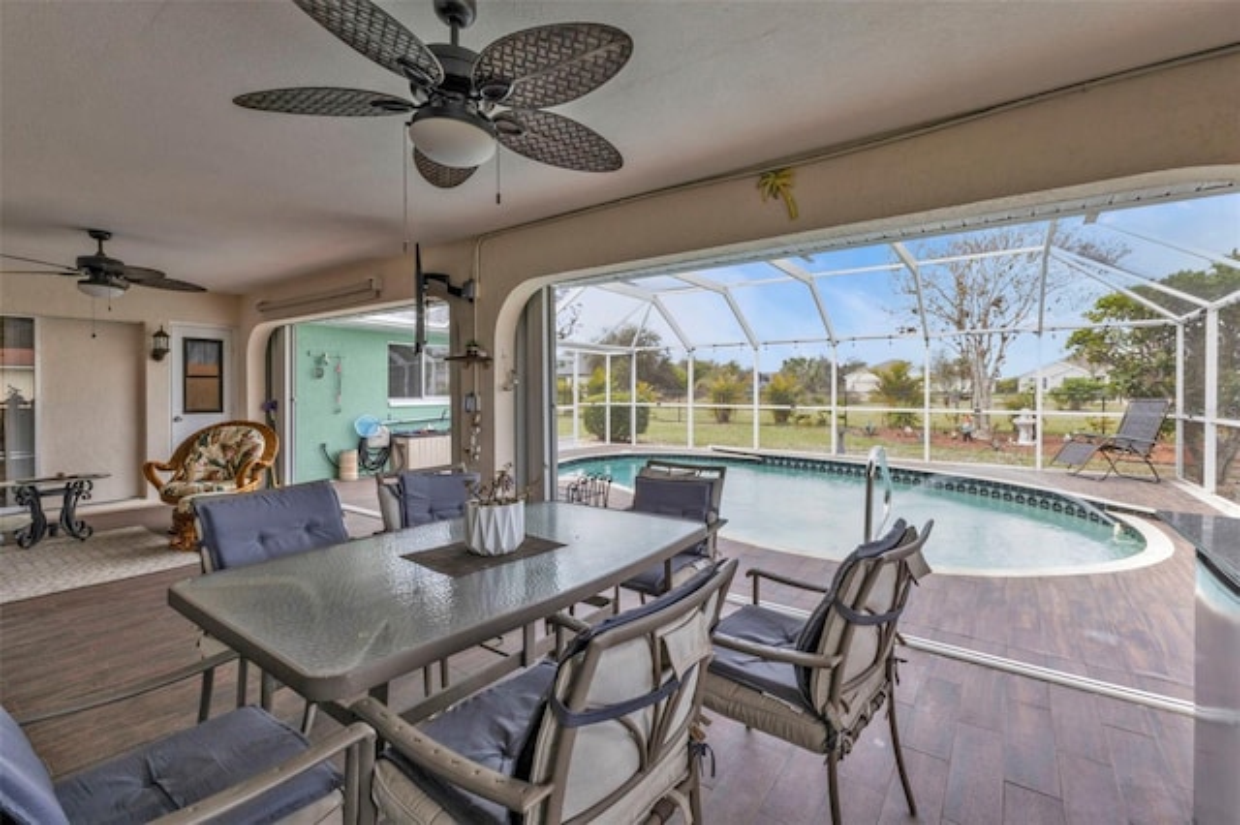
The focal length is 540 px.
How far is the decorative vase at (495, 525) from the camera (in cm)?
196.9
